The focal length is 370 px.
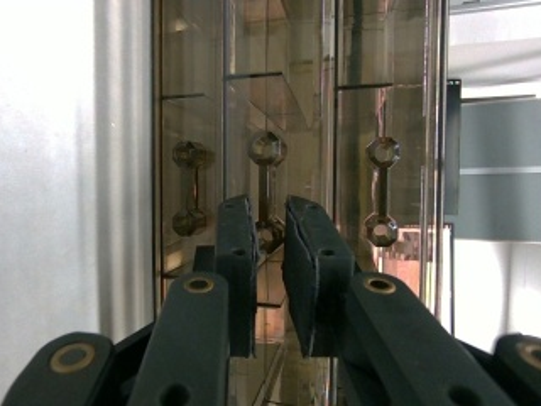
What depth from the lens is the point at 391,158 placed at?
0.392 feet

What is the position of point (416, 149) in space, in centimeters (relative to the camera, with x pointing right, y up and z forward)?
(4.8, 1.8, 12.6)

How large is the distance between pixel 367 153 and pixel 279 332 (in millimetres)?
65

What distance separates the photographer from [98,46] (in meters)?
0.110

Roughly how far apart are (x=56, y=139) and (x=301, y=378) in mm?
102

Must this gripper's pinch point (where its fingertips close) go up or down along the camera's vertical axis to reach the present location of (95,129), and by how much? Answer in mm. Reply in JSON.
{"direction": "up", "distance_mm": 29}

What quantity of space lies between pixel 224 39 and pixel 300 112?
4.4 centimetres

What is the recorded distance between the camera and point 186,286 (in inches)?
2.66

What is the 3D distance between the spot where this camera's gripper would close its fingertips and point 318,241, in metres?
0.034

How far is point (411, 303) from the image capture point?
0.065 meters

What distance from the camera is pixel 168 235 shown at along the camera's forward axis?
0.143m

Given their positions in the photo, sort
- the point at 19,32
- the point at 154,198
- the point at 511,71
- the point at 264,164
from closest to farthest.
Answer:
1. the point at 19,32
2. the point at 264,164
3. the point at 154,198
4. the point at 511,71

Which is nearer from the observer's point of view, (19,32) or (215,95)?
(19,32)

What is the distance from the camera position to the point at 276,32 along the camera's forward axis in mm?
133

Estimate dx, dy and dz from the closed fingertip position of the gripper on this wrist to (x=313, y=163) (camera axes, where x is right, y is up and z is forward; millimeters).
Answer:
(15, 19, 4)

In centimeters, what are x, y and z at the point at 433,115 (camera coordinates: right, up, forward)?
(5.3, 2.8, 12.5)

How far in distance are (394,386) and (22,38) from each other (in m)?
0.104

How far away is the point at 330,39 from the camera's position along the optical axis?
0.426 ft

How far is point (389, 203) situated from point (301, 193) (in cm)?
3.0

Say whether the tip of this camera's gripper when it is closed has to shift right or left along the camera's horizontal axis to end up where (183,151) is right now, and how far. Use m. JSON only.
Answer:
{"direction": "left", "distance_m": 0.030}

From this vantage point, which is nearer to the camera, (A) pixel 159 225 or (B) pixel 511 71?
(A) pixel 159 225

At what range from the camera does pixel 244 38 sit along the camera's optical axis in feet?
0.443

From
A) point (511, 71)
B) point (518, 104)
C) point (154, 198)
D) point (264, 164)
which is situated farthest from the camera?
point (518, 104)

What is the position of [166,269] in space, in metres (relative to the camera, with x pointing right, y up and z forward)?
(-0.042, -0.027, 0.143)

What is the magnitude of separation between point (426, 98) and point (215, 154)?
0.073 metres

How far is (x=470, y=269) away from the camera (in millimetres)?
2388

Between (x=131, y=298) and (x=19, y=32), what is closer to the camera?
(x=19, y=32)
